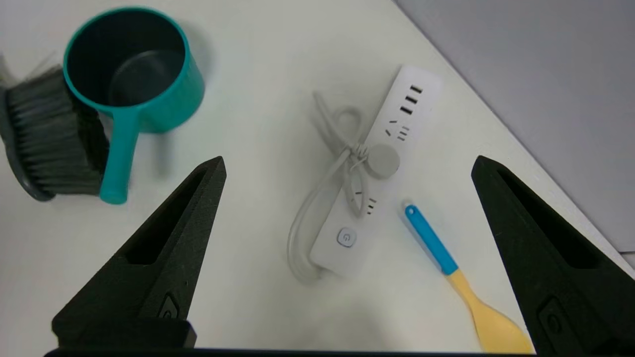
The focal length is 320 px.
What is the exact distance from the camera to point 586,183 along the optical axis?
1.098 ft

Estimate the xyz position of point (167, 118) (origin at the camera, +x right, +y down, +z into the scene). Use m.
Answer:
(-0.152, -0.062, 0.319)

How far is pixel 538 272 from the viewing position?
0.260ft

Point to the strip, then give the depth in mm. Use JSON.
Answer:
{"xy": [396, 128], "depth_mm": 343}

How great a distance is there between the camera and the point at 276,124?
360 mm

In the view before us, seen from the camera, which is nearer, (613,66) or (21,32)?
(613,66)

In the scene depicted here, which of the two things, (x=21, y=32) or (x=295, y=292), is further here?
(x=21, y=32)

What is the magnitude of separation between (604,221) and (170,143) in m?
0.47

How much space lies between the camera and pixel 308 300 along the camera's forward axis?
313 millimetres

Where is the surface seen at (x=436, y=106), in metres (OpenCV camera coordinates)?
(0.136, -0.087, 0.377)

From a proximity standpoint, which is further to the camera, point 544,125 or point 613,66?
point 544,125

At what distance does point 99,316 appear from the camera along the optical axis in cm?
6.0

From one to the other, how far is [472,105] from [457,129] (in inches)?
1.50

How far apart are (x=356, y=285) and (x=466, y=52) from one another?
29.1 centimetres

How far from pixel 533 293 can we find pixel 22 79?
501mm

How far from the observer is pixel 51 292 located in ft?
1.01

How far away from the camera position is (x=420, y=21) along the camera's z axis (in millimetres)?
400

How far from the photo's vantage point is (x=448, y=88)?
383 mm
